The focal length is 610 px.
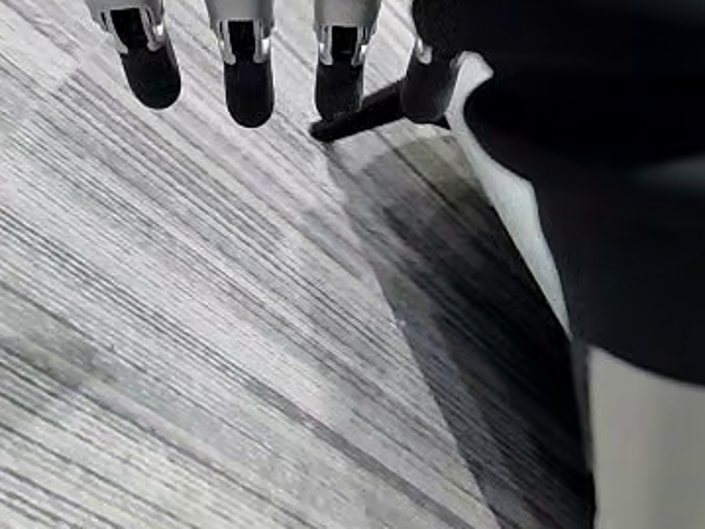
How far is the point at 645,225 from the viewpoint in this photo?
6.2cm

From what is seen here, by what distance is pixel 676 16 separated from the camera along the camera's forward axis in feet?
0.165

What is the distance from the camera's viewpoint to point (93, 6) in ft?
0.444

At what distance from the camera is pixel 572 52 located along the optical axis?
56 millimetres

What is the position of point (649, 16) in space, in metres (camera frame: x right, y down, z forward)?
(0.023, -0.020, 0.051)

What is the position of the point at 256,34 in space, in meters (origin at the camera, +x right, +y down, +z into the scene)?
(-0.027, -0.064, 0.168)

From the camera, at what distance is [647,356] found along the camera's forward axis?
2.80 inches

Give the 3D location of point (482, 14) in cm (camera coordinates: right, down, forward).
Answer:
(1.2, -2.4, 6.0)

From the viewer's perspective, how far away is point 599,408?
8.0 centimetres

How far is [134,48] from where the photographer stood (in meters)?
0.154

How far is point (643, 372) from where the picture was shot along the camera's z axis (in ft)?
0.239

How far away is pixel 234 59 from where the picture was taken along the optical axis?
7.07 inches
